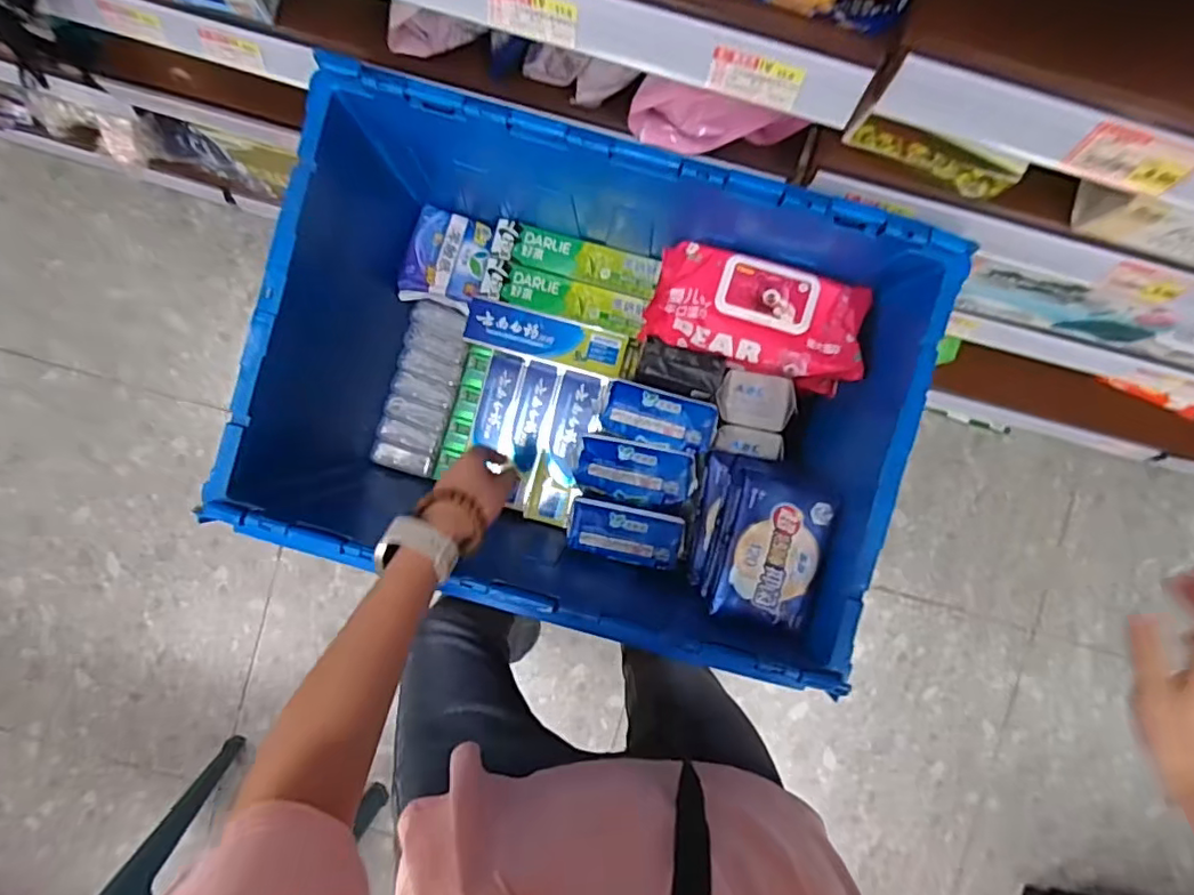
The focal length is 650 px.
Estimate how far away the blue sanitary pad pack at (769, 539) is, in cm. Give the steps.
Opposite edges: (789, 477), (749, 619)
True span ≈ 14.3 cm
Apparent span = √((789 − 749)² + (619 − 477)²) = 148 px
Distance = focal length × true span ÷ apparent span = 650 × 14.3 ÷ 148 = 62.8 cm
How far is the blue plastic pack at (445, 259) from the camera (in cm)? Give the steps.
Opposite edges: (432, 206), (404, 301)
True span ≈ 11.9 cm
Apparent span = √((432 − 404)² + (301 − 206)²) = 99 px
Distance = focal length × true span ÷ apparent span = 650 × 11.9 ÷ 99 = 78.1 cm
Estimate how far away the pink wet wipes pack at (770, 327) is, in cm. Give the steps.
Opposite edges: (649, 301), (863, 362)
True span ≈ 23.0 cm
Apparent span = √((863 − 649)² + (362 − 301)²) = 223 px
Distance = focal length × true span ÷ apparent span = 650 × 23.0 ÷ 223 = 67.0 cm
